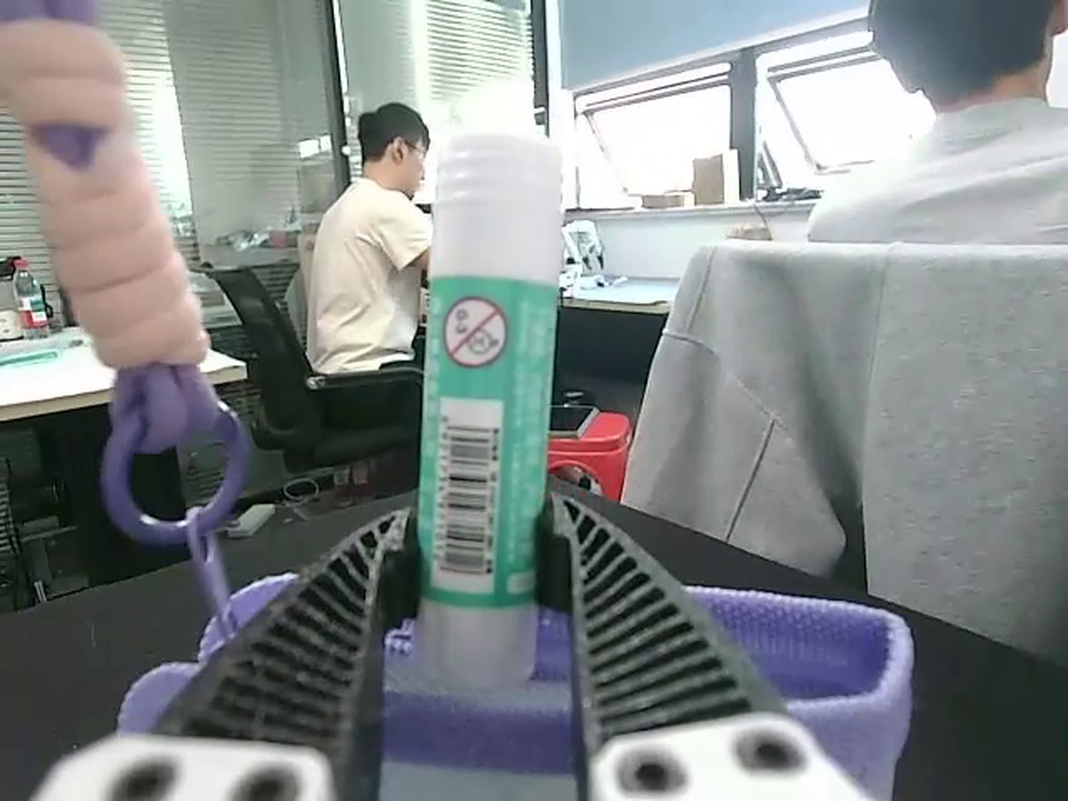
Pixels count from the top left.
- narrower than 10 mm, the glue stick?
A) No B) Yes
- A)
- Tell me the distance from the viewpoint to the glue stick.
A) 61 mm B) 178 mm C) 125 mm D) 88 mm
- C)
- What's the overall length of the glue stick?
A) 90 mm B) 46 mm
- A)
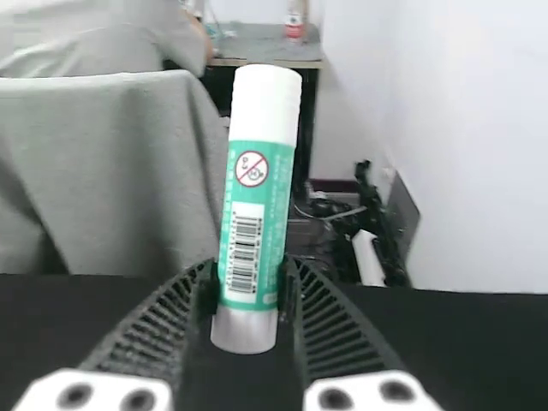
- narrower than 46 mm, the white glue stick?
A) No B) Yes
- B)
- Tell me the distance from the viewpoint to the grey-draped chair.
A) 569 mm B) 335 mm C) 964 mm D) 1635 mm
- A)
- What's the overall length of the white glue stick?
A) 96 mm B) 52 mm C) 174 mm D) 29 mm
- A)
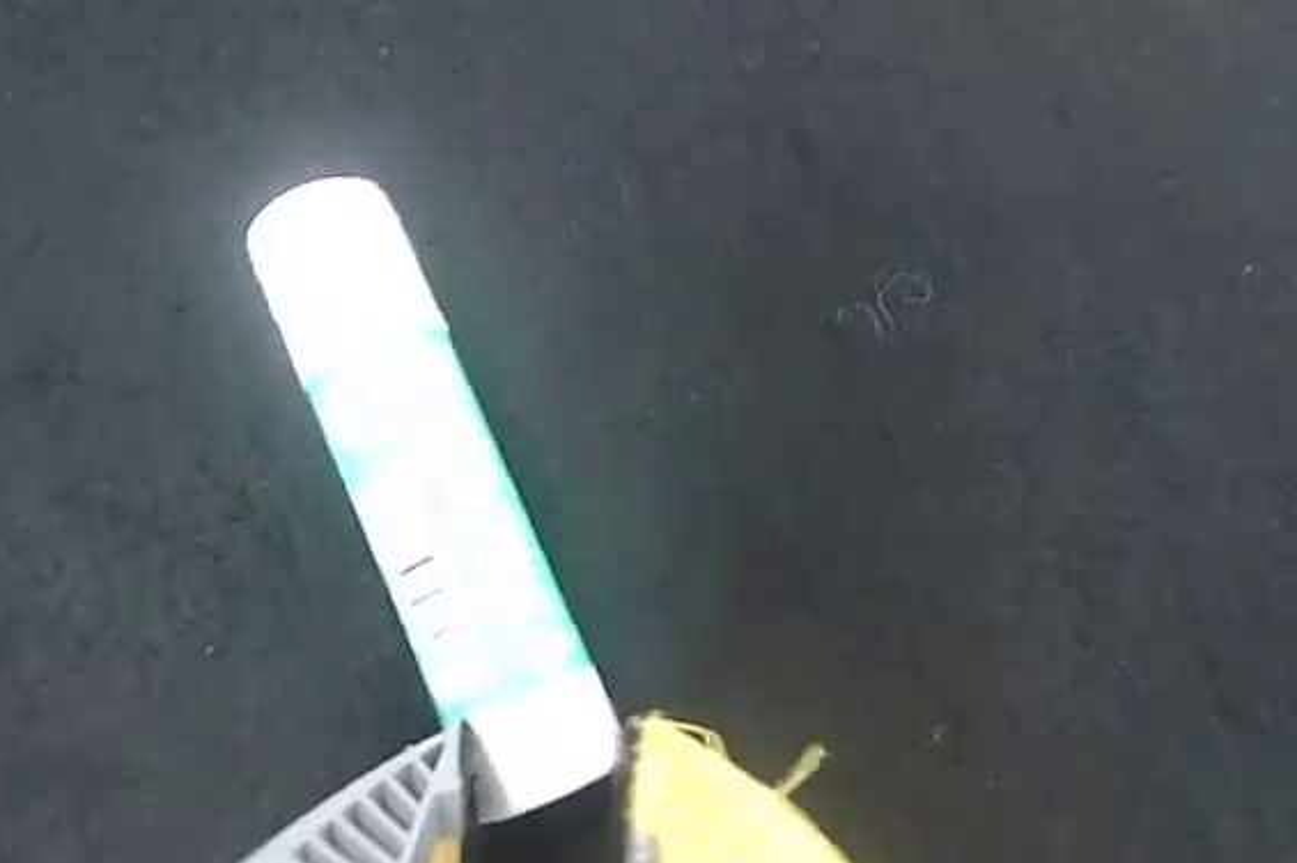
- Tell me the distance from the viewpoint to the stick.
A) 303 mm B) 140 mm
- B)
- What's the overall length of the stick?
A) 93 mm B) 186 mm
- A)
